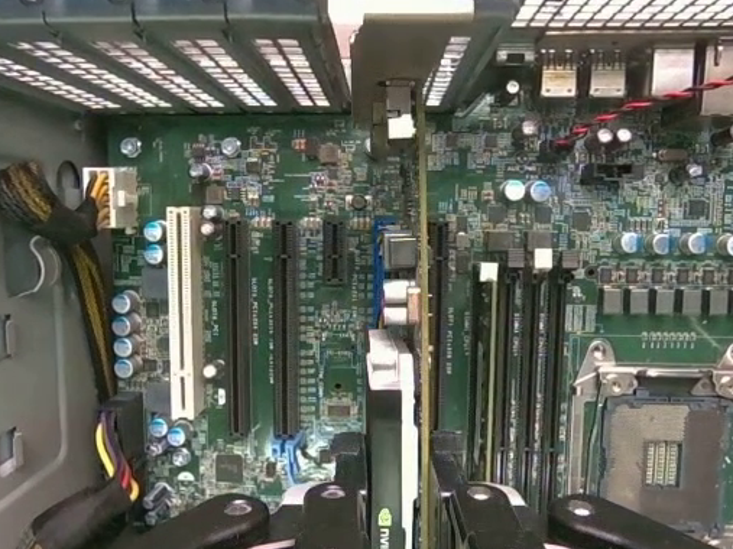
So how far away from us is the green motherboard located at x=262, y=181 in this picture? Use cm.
23.5 centimetres
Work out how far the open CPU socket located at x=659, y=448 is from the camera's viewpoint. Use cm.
23.7 centimetres
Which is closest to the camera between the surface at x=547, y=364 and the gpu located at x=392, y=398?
the gpu located at x=392, y=398
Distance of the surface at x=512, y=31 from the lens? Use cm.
19.0 centimetres
